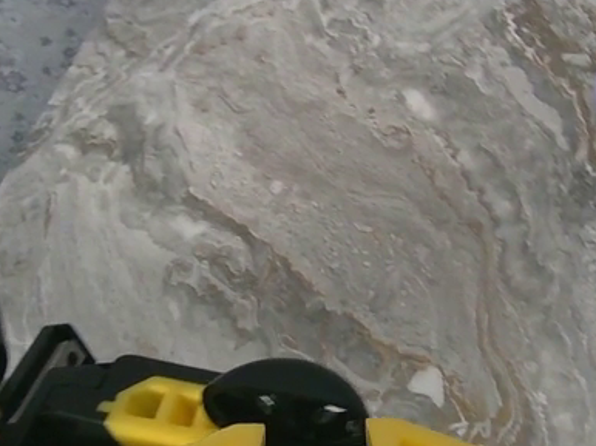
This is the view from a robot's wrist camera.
Q: Could you figure out which of pixel <199, 281> and pixel <510, 428> is farther away?
A: Pixel <199, 281>
Q: Could you figure out which of pixel <230, 297> and pixel <178, 389> is farther away?
A: Pixel <230, 297>
Q: i need the depth for pixel <479, 121>
A: 36.3cm
Q: Pixel <230, 297> is how far from pixel <178, 389>?
A: 23.5cm
